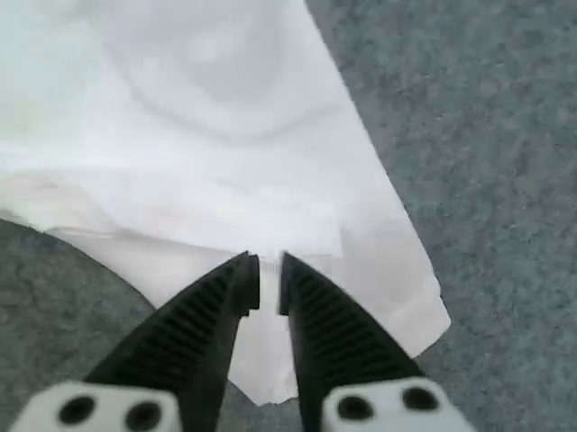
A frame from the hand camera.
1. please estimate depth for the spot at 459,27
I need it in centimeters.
17.0
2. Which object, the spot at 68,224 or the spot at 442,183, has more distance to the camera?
spot at 442,183
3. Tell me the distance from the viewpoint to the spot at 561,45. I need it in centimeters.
17.9
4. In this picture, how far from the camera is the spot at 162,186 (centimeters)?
16.5
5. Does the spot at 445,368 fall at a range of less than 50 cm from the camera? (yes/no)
Yes.
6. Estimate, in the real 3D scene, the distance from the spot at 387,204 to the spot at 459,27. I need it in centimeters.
7.9
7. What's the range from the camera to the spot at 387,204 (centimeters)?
18.6
